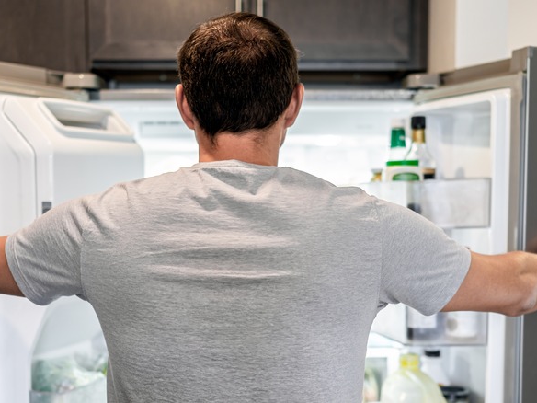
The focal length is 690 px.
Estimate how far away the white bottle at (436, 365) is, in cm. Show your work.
Edge pixels: (429, 348), (441, 386)
Real size ≈ 9.6 cm
Size in the image = √((441 - 429)² + (386 - 348)²) = 40 px
Depth = focal length × real size / size in the image = 690 × 9.6 / 40 = 165.6 cm
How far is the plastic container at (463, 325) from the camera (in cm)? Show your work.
Edge pixels: (444, 325), (480, 325)
Real size ≈ 7.7 cm
Size in the image = 480 - 444 = 36 px
Depth = focal length × real size / size in the image = 690 × 7.7 / 36 = 147.6 cm
